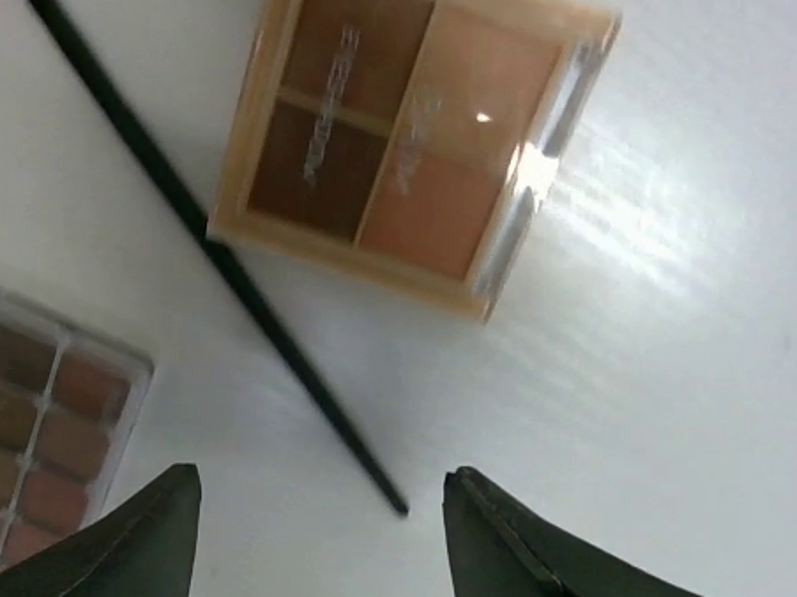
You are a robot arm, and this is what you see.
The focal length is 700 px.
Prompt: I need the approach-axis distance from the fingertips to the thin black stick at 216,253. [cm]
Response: 5.1 cm

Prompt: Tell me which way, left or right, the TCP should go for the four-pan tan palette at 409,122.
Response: right

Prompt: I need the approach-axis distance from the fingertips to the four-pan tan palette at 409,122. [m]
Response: 0.056 m

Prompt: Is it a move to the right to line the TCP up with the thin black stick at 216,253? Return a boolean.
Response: false

